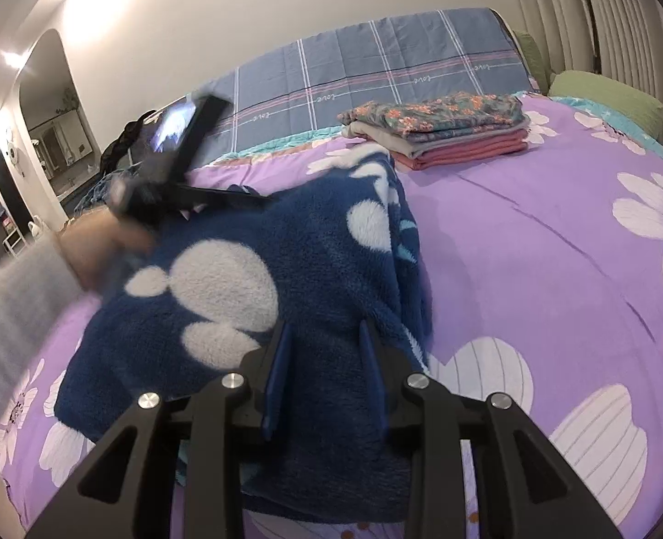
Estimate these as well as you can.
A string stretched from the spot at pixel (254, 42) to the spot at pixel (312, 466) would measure 146.7 cm.
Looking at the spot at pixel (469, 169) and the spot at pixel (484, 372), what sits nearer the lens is the spot at pixel (484, 372).
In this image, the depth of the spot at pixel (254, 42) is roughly 96.3 cm.
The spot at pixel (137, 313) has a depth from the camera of 11.8 cm.
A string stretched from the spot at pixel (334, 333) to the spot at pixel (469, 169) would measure 26.7 cm.
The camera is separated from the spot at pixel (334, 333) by 11.5 cm.
